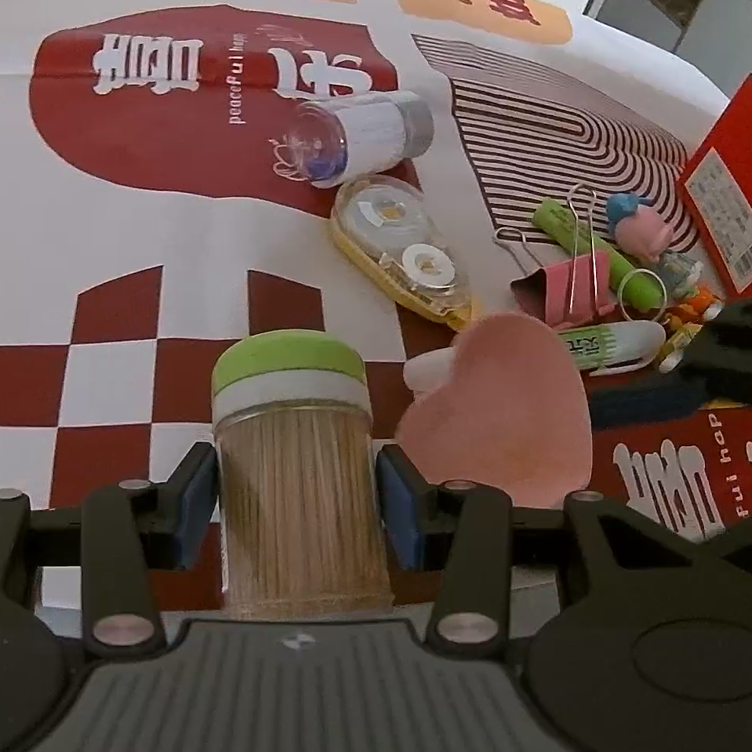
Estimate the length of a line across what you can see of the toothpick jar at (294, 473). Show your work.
Real size ≈ 3.7 cm
Edges: (220, 480), (373, 467)
Size in the image = √((373 - 220)² + (480 - 467)²) = 154 px
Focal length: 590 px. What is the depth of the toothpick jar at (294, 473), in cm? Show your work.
Distance from the camera = focal length · real size / size in the image = 590 · 3.7 / 154 = 14.2 cm
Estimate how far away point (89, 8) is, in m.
0.356
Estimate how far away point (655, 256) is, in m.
0.279
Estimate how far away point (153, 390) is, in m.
0.193
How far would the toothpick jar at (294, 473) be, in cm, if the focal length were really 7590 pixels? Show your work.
Distance from the camera = focal length · real size / size in the image = 7590 · 3.7 / 154 = 182.4 cm
